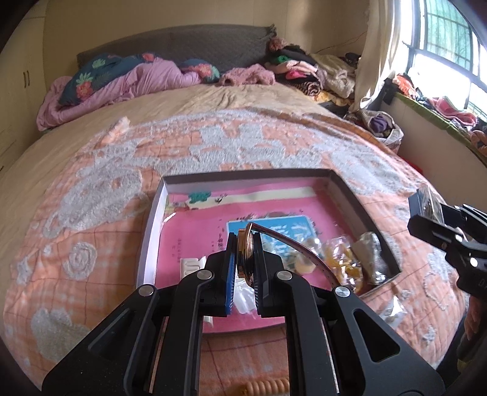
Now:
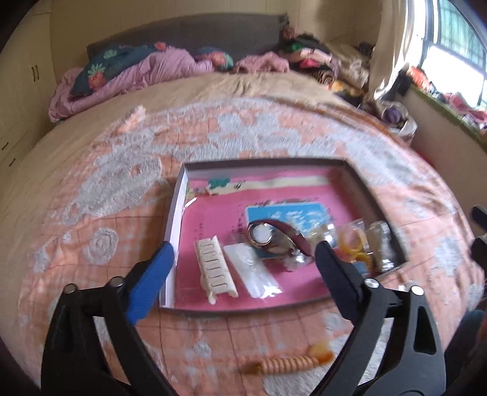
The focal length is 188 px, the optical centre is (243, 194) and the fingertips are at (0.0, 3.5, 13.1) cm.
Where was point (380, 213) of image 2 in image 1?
[369, 223]
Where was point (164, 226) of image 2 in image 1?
[141, 242]
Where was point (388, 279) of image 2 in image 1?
[381, 291]
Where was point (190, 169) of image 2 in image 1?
[170, 183]
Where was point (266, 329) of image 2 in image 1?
[250, 350]
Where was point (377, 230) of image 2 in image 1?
[367, 241]
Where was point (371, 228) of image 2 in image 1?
[361, 239]
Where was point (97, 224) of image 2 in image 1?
[77, 237]
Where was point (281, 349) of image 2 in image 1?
[267, 370]
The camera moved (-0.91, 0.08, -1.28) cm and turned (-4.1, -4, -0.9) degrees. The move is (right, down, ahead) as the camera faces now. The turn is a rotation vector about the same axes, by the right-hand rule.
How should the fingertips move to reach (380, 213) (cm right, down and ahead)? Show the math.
Match in image 1: (369, 223)
Lens distortion: too large to triangulate
Depth by eye ≈ 23.0 cm
Right of the camera ≈ 20.9 cm
Down from the camera ≈ 3.0 cm
From the fingertips = (right, down, depth) - fingertips = (20.9, 3.0, 23.0) - (0.0, 3.5, 13.1) = (20.9, -0.5, 9.9) cm
If I closed now, would that point be between the fingertips? no
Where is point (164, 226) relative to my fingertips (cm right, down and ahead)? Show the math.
Match in image 1: (141, 242)
Lens distortion: too large to triangulate
Depth by eye ≈ 24.6 cm
Right of the camera ≈ -11.0 cm
Down from the camera ≈ 4.6 cm
From the fingertips = (right, down, depth) - fingertips = (-11.0, 4.6, 24.6) - (0.0, 3.5, 13.1) = (-11.0, 1.1, 11.5) cm
If I closed now, would that point be between the fingertips? no
